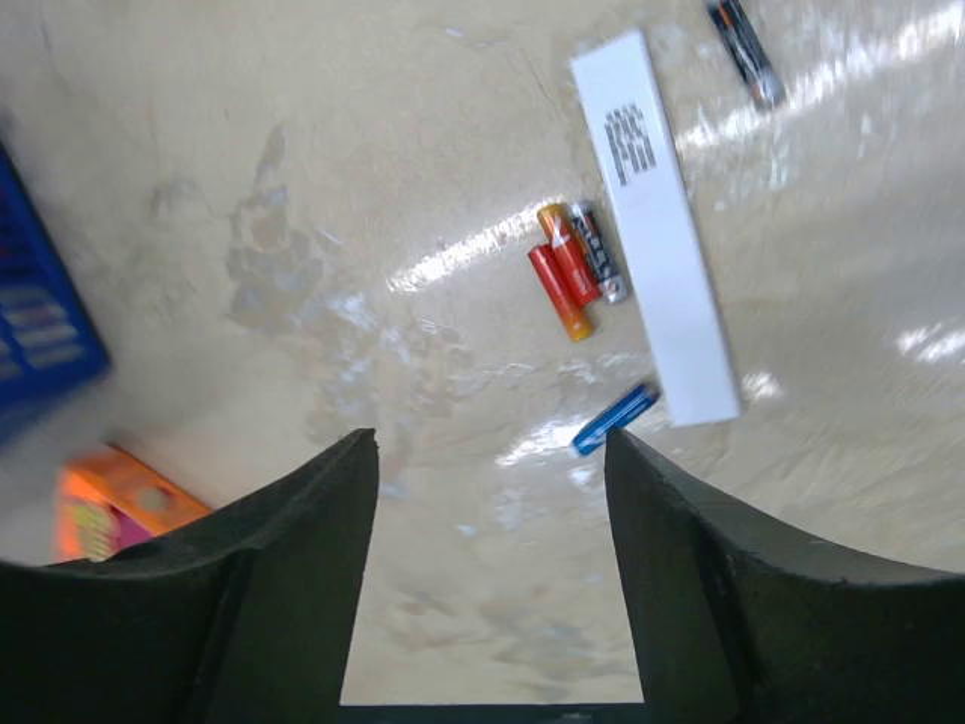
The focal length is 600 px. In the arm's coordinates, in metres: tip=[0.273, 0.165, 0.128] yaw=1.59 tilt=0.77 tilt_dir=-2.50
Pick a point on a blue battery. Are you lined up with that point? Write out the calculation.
Blue battery: at (618, 415)
Going straight down, the gripper lands at: (632, 346)
Offset right in the image ≈ -0.002 m
Offset up in the image ≈ -0.028 m
Image right, in the arm's axes = (cos(yaw), sin(yaw)) = (cos(1.59), sin(1.59)) = (-0.019, 1.000)
Image up, in the arm's axes = (-sin(yaw), cos(yaw)) = (-1.000, -0.019)
Move = offset right * image right + offset up * image up = -0.002 * (-0.019, 1.000) + (-0.028) * (-1.000, -0.019) = (0.028, -0.001) m
Target = tip + move = (0.273, 0.165) + (0.028, -0.001) = (0.301, 0.164) m
Distance to move = sqrt(0.028^2 + (-0.001)^2) = 0.028 m
Lined up (within 0.02 m)? 0.028 >= 0.02, so no
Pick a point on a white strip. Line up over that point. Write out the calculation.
White strip: at (614, 74)
Going straight down, the gripper lands at: (632, 346)
Offset right in the image ≈ -0.010 m
Offset up in the image ≈ 0.104 m
Image right, in the arm's axes = (cos(yaw), sin(yaw)) = (cos(1.59), sin(1.59)) = (-0.019, 1.000)
Image up, in the arm's axes = (-sin(yaw), cos(yaw)) = (-1.000, -0.019)
Move = offset right * image right + offset up * image up = -0.010 * (-0.019, 1.000) + 0.104 * (-1.000, -0.019) = (-0.104, -0.012) m
Target = tip + move = (0.273, 0.165) + (-0.104, -0.012) = (0.169, 0.153) m
Distance to move = sqrt((-0.104)^2 + (-0.012)^2) = 0.105 m
Lined up to begin with (within 0.02 m)? 0.105 >= 0.02, so no
